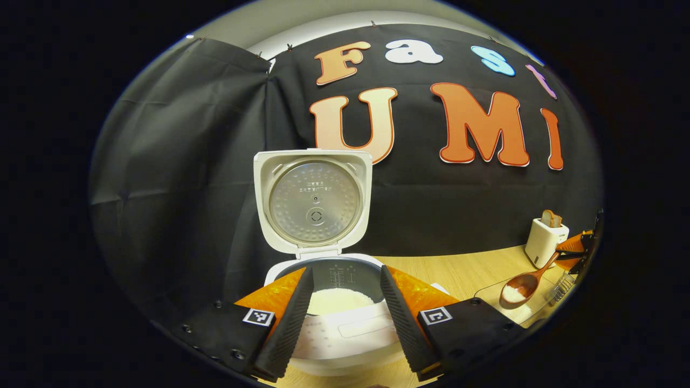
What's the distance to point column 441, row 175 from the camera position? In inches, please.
18.8 in

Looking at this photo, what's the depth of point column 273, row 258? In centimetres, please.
69.1 cm

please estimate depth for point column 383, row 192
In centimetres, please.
56.0 cm

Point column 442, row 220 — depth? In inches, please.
20.5 in

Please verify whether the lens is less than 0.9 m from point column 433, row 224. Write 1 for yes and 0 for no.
1

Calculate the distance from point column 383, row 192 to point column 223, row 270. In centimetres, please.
71.7 cm

